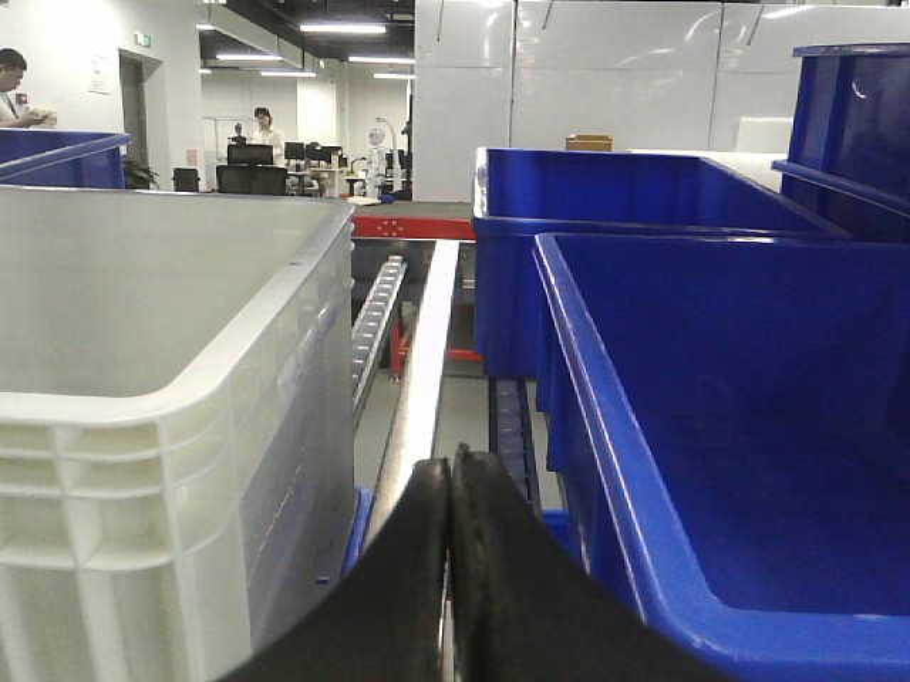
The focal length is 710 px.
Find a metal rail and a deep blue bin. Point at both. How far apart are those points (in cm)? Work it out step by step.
Metal rail: pixel (413, 432), depth ≈ 55.8 cm
Deep blue bin: pixel (532, 192), depth ≈ 100.2 cm
Offset in the image plane ≈ 30.3 cm
Depth offset = 100.2 - 55.8 = 44.4 cm
Distance = sqrt(offset in the image plane^2 + depth offset^2) = sqrt(30.3^2 + 44.4^2) = 53.8 cm
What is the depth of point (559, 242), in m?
0.606
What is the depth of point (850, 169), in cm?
83.3
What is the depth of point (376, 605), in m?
0.076
